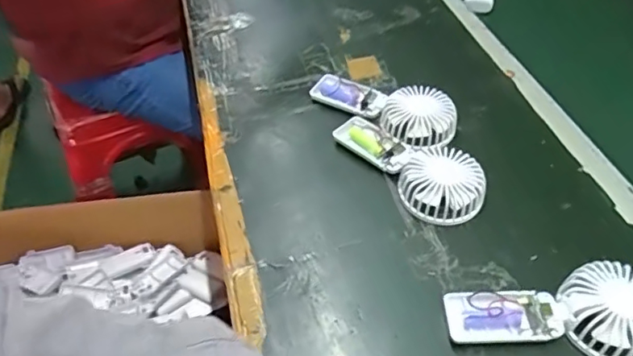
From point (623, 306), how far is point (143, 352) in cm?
38.2

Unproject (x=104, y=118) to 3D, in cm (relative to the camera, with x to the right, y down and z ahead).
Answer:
(-40.7, -11.4, 101.2)

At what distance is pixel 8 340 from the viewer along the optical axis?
1.016 feet

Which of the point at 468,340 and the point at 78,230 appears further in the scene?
the point at 78,230

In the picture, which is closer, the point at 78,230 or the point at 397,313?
the point at 397,313

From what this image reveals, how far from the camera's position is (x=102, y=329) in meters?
0.328

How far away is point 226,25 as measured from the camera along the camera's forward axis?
2.674ft

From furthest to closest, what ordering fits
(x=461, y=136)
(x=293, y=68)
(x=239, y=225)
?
(x=293, y=68)
(x=461, y=136)
(x=239, y=225)

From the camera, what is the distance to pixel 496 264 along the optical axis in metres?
0.515

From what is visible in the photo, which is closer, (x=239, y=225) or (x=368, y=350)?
(x=368, y=350)

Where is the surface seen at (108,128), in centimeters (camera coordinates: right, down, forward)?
(-40.6, -9.7, 102.9)

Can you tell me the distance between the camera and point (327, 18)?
810mm

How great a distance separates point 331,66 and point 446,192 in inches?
11.21

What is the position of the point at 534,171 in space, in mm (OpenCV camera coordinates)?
(240, -8, 589)

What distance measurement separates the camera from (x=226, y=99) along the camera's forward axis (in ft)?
2.316

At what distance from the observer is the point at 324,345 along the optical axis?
0.469 m

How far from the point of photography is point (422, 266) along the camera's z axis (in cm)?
51.3

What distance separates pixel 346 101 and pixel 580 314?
35.8 centimetres

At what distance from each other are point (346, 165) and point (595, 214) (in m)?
0.266

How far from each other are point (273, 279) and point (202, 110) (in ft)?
0.918

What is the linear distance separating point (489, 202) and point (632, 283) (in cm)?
14.9

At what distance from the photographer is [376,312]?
0.489 m

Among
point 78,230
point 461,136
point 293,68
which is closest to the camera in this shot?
point 461,136
